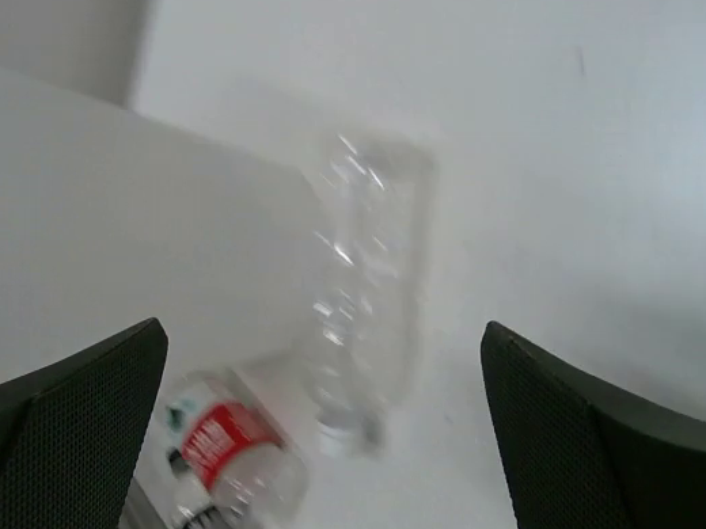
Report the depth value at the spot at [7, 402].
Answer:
about 86 millimetres
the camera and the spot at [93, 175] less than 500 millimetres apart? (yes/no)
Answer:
yes
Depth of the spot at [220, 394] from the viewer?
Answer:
about 436 millimetres
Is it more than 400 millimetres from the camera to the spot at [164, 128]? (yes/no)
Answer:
no
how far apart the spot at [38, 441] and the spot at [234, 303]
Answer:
about 252 millimetres
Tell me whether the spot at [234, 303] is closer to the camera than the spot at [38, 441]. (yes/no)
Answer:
no
